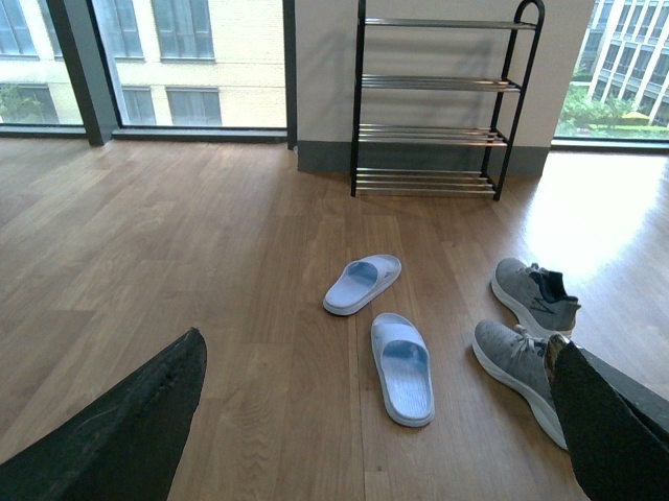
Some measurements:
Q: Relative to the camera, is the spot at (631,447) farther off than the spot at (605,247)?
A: no
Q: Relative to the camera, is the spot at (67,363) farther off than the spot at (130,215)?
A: no
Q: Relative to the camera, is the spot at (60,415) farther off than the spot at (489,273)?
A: no
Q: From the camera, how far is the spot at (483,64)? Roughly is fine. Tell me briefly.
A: Around 132 cm.
